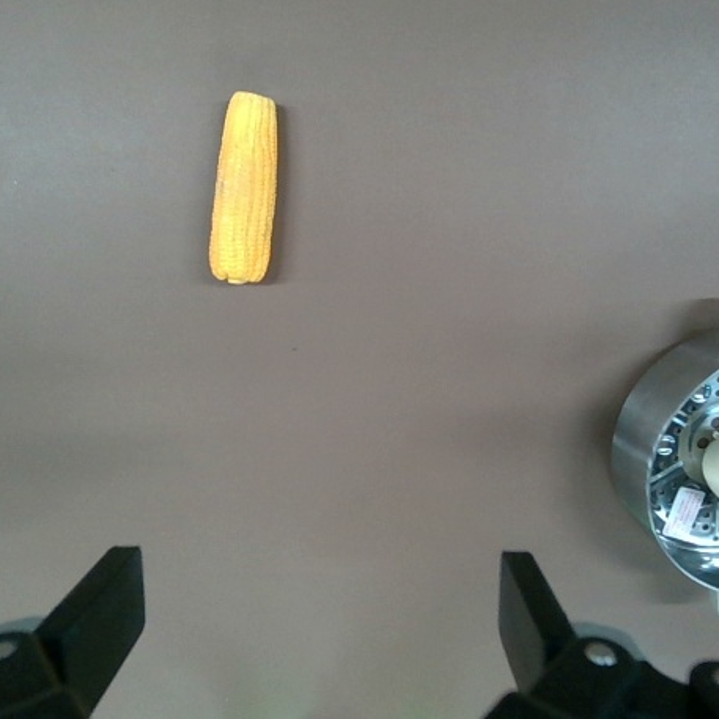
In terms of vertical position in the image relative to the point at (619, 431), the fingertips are further down.
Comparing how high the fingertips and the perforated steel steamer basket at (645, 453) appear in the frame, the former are lower.
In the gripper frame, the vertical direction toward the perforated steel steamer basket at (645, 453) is down.
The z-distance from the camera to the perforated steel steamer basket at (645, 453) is 53cm.
